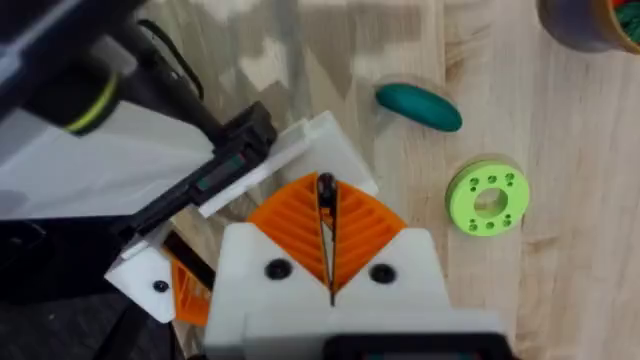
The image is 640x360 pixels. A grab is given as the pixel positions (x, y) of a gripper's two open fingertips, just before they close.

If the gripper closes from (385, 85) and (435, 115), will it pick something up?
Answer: No

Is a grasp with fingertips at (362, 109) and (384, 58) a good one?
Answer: No

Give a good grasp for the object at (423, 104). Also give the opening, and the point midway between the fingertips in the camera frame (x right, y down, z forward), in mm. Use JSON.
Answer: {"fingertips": [[406, 127], [430, 78]], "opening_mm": 53, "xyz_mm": [94, -72, 369]}

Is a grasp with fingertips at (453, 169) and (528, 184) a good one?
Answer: Yes

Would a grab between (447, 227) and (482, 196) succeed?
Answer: Yes

